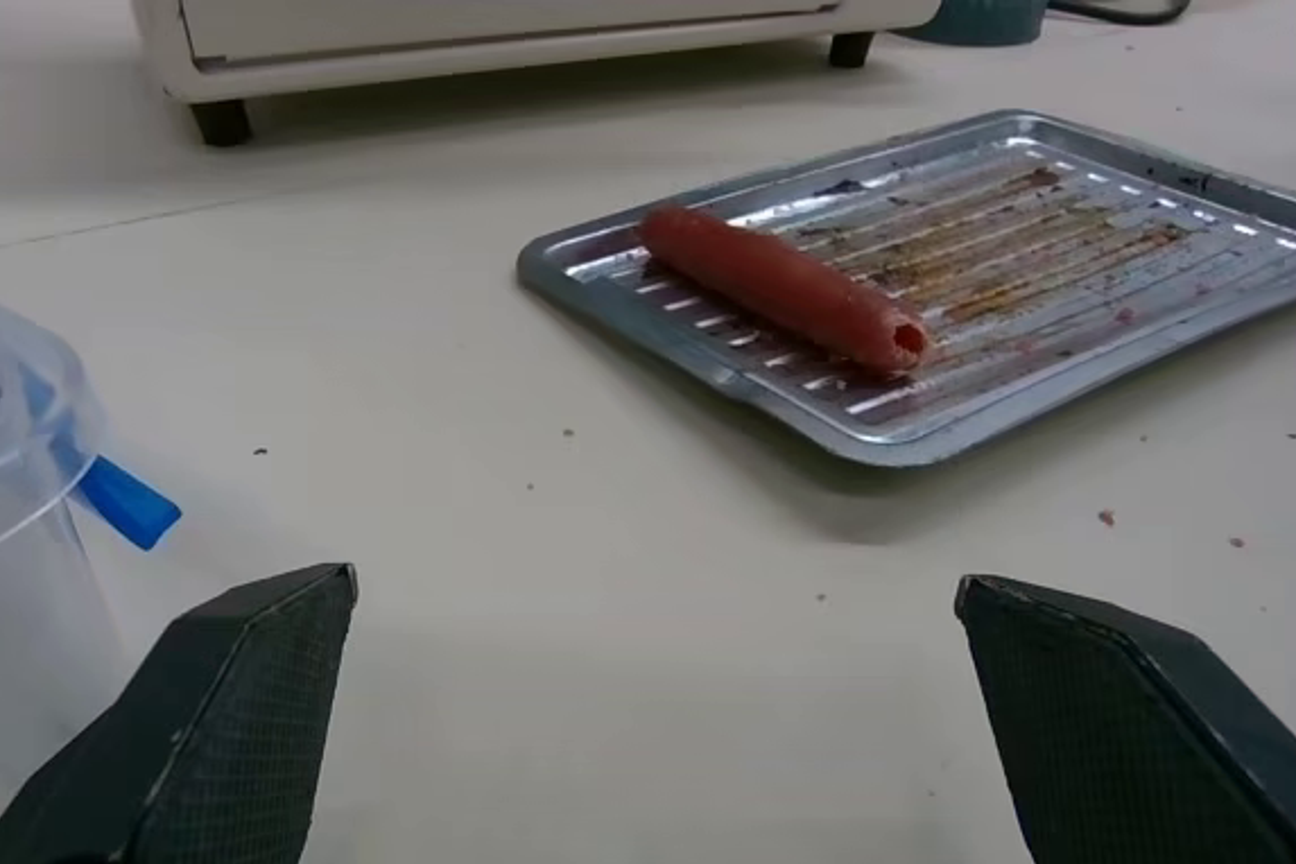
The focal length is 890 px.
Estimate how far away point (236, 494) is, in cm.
15.5
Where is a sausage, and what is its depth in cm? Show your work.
Position in the image: (761, 272)
Opposite edges: (767, 320), (801, 254)
Size in the image = sqrt((801 - 767)^2 + (320 - 254)^2) = 74 px
True size ≈ 1.8 cm
Depth = focal length * true size / size in the image = 890 * 1.8 / 74 = 21.6 cm
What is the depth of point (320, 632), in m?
0.09
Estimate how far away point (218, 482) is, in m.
0.16
